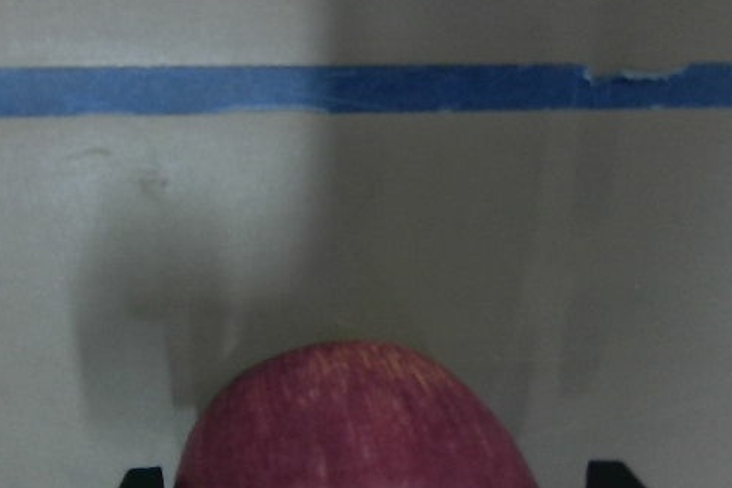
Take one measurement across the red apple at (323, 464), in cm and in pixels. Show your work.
True span ≈ 6.5 cm
Edges: (180, 464), (525, 464)
Span in the image = 525 − 180 = 345 px
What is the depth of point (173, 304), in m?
0.158
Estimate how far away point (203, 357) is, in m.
0.162
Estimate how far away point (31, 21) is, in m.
0.138
